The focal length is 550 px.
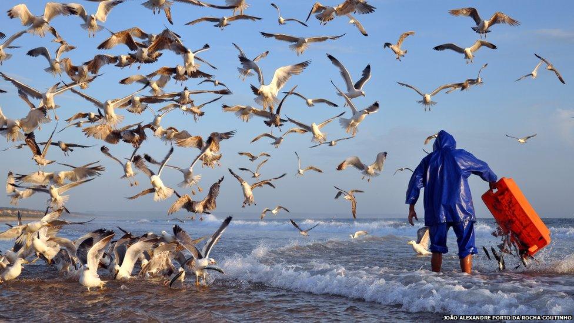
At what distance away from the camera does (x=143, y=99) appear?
38.0 feet

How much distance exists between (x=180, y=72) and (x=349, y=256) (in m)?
5.21

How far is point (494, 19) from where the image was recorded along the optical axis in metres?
14.0

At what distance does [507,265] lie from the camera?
31.7ft

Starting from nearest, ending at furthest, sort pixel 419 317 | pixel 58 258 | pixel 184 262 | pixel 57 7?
1. pixel 419 317
2. pixel 184 262
3. pixel 58 258
4. pixel 57 7

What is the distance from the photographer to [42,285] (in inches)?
349

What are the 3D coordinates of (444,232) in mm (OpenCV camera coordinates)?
(2173, 971, 7578)

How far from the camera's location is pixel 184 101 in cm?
1139

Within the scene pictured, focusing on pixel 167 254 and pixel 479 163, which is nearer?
pixel 479 163

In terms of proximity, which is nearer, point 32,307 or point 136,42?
point 32,307

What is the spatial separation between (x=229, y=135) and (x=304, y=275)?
3.48 metres

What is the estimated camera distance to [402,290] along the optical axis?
6.96m

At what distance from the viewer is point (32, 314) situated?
681cm

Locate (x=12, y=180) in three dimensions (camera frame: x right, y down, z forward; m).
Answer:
(-6.17, 0.42, 12.38)

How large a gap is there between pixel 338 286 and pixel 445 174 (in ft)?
7.11

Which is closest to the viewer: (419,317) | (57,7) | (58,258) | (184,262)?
(419,317)

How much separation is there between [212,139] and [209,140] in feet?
0.24

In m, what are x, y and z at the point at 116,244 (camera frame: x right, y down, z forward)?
(-2.92, 1.42, 9.44)

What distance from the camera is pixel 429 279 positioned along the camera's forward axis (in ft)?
24.2

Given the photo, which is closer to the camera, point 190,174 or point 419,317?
point 419,317

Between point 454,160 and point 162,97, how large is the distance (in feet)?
21.1

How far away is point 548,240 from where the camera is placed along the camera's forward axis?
825cm

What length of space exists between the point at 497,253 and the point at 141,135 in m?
7.18
